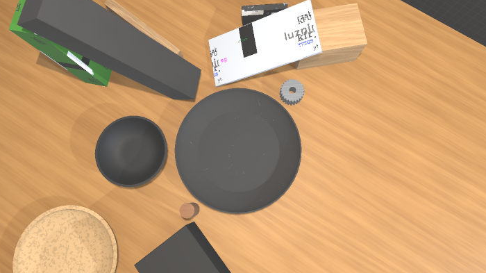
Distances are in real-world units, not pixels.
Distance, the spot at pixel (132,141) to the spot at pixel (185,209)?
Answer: Roughly 12.9 cm.
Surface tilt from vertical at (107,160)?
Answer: Roughly 39 deg.
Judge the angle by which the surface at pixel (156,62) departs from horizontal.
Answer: Roughly 57 deg.
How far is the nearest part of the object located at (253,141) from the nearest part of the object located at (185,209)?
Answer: Roughly 0.7 cm.
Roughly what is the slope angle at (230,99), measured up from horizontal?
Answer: Roughly 31 deg.
